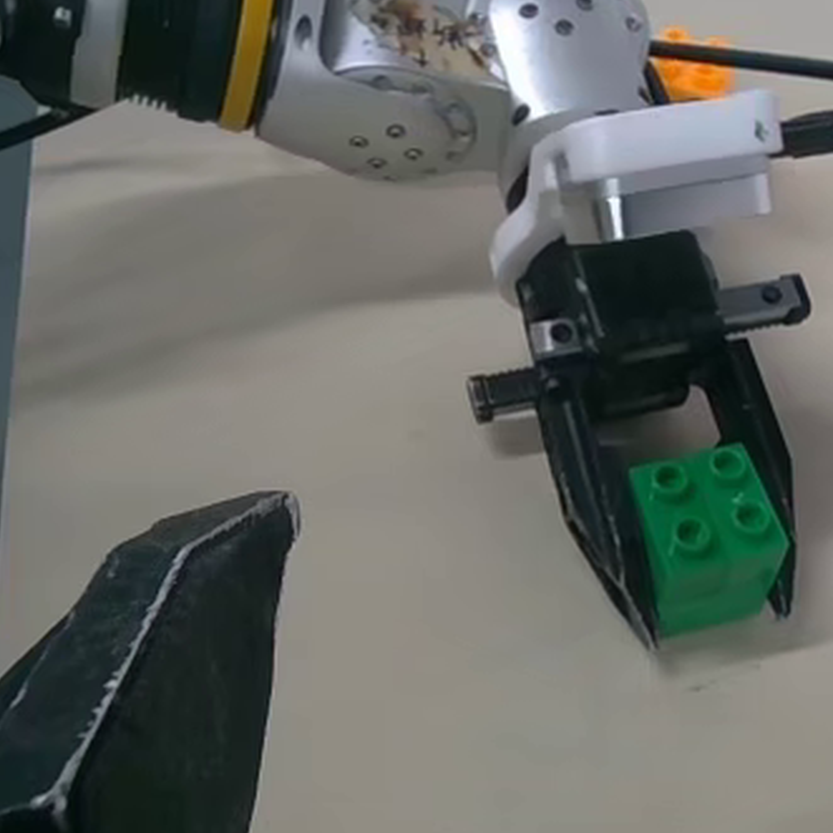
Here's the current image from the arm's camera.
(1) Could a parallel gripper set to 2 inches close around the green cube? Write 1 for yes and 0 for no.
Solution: 1
